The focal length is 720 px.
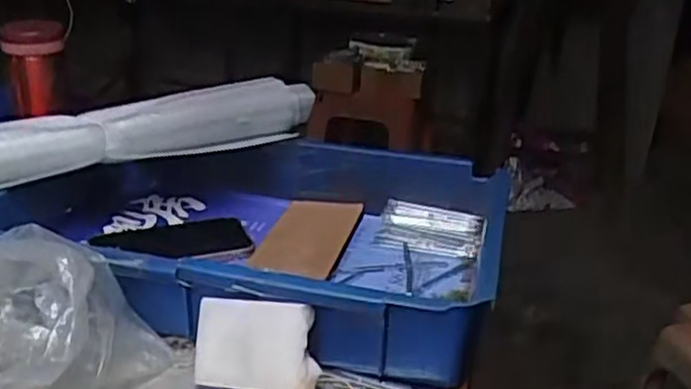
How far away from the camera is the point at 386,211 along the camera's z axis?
2.407 feet

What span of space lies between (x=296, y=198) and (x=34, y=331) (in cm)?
34.5

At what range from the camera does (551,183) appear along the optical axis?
6.899 ft

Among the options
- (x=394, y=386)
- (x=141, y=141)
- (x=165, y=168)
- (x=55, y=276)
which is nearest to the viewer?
(x=55, y=276)

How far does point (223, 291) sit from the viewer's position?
0.51 metres

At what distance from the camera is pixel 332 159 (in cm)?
73.0

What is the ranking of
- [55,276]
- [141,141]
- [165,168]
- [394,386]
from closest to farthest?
1. [55,276]
2. [394,386]
3. [141,141]
4. [165,168]

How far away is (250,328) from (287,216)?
0.27 meters

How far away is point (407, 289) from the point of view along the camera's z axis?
62.9cm

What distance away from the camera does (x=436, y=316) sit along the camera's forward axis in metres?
0.48

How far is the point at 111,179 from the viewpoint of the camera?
0.76 m

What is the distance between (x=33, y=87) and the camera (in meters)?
0.71

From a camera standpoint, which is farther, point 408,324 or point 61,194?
point 61,194

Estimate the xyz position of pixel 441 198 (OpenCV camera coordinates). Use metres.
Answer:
(0.095, 0.004, 0.724)

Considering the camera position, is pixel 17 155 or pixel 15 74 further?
pixel 15 74

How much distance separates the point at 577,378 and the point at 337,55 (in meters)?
0.83

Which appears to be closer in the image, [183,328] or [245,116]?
[183,328]

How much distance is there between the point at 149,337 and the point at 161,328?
1.1 centimetres

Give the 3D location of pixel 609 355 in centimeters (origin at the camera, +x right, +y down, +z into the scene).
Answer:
(56.5, 34.4, 157.5)

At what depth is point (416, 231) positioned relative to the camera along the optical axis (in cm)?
71.0

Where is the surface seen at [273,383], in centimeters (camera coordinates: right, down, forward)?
(-4.9, 12.7, 48.5)

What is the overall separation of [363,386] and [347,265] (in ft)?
0.51

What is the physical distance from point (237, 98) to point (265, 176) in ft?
0.30
